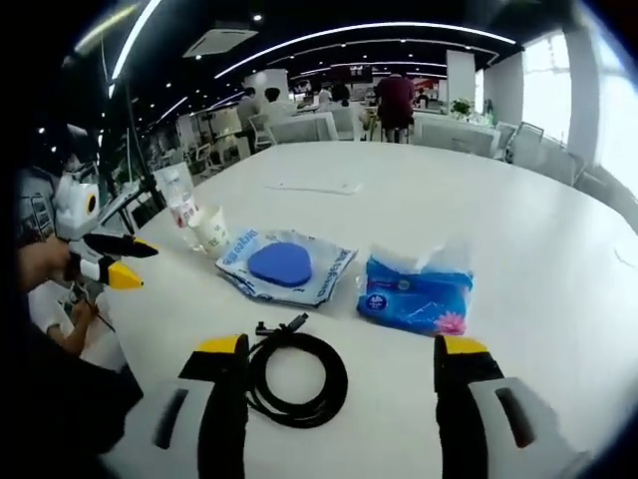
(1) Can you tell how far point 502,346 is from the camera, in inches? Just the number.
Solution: 7.0
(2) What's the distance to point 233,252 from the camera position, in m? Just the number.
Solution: 0.347
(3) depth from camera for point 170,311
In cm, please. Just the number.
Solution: 26.9
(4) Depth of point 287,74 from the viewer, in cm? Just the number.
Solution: 441.9
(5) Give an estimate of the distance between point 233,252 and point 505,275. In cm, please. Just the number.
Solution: 46.8
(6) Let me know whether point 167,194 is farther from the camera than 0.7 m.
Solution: no
